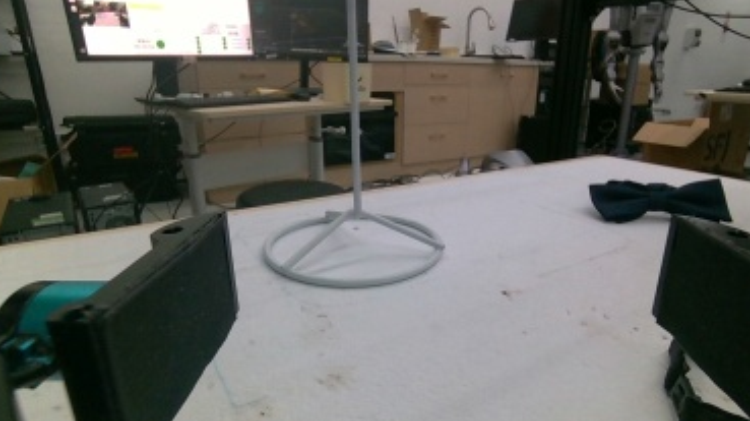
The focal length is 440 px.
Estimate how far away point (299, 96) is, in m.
1.695
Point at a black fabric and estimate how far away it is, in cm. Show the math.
Pixel: (627, 200)
Edge pixels: (594, 202), (724, 200)
Size in pixels = sqrt((724 - 594)**2 + (202 - 200)**2) = 130 px
True size ~ 12.0 cm
Depth = focal length * true size / size in pixels = 440 * 12.0 / 130 = 40.6 cm
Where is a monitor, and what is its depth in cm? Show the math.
Pixel: (151, 11)
Edge pixels: (66, 12), (246, 12)
Size in pixels = 246 - 66 = 180 px
True size ~ 57.0 cm
Depth = focal length * true size / size in pixels = 440 * 57.0 / 180 = 139.3 cm
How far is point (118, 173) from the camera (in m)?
2.412
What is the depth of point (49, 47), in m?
2.355
